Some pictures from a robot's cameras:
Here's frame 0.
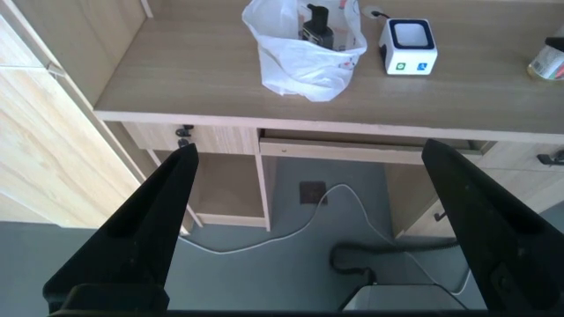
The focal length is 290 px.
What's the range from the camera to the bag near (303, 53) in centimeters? It's 50.5cm away.
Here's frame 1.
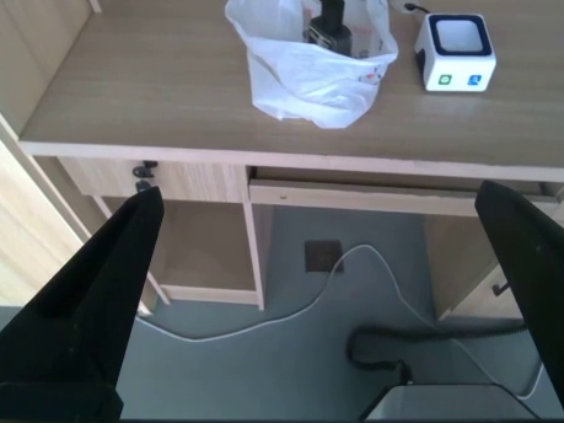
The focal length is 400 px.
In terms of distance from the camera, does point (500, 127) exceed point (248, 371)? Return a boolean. false
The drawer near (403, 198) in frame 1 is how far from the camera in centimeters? 63.5cm from the camera.
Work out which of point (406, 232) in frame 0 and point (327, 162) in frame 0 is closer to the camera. Point (406, 232) in frame 0 is closer to the camera.
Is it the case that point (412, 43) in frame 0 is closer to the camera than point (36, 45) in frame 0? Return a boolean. false
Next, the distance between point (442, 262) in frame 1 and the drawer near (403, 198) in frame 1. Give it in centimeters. Best guess: 55.2cm.
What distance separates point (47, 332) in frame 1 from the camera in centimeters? That's 7.7cm.
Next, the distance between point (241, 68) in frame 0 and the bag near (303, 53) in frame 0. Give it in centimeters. Straight line: 17.2cm.
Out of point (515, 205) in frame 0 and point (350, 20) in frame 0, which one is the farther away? point (350, 20) in frame 0
